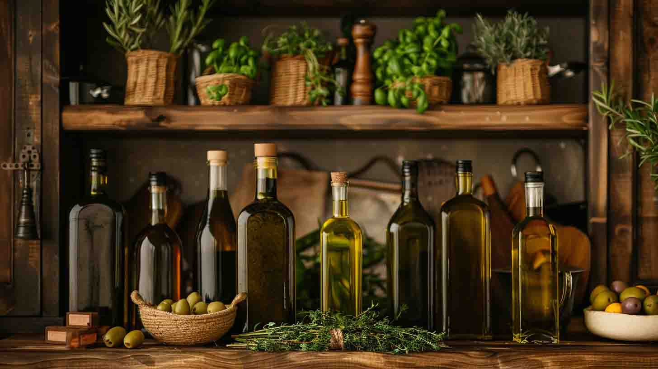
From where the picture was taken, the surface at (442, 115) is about 1.7 m away.
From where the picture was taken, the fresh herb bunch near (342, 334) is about 1.5 m away.
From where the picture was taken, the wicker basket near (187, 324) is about 1.5 m away.
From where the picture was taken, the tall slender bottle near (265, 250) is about 1.6 m away.
